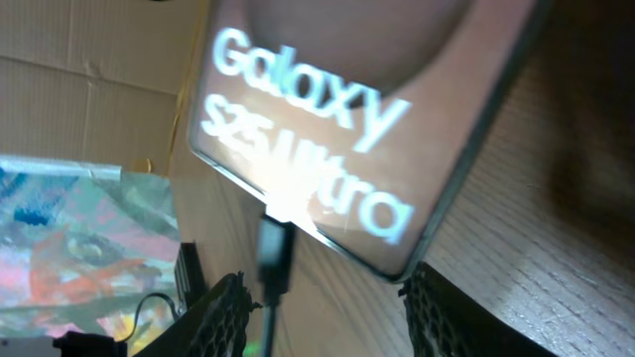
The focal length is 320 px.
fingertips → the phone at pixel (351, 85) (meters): 0.061
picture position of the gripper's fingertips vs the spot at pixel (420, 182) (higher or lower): lower
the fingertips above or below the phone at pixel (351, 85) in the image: below
